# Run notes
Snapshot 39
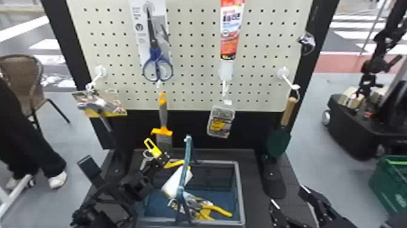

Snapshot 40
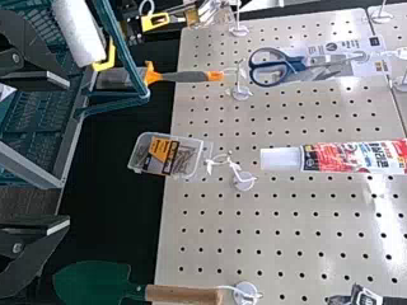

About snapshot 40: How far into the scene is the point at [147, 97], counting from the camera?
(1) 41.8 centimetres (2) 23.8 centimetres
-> 1
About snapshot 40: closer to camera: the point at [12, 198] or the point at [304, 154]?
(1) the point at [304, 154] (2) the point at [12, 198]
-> 1
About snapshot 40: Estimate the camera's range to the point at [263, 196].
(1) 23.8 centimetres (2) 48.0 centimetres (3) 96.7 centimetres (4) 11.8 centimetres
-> 2
